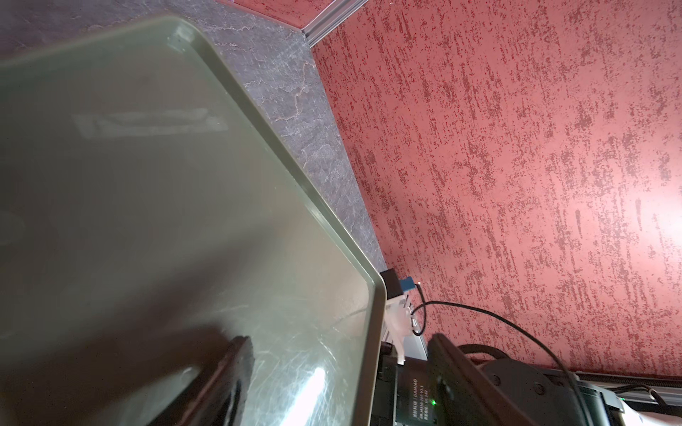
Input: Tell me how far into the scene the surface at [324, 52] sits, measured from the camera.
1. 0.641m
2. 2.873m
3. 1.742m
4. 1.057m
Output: 1
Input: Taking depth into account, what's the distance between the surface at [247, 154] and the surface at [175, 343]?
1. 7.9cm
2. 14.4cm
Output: 1
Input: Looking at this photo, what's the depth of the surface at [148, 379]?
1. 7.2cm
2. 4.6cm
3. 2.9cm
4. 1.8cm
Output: 1
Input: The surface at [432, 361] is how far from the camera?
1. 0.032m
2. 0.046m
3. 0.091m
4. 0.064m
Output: 3
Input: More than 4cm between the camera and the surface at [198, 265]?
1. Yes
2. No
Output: 1
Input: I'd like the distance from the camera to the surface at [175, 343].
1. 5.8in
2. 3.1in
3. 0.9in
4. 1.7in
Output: 2
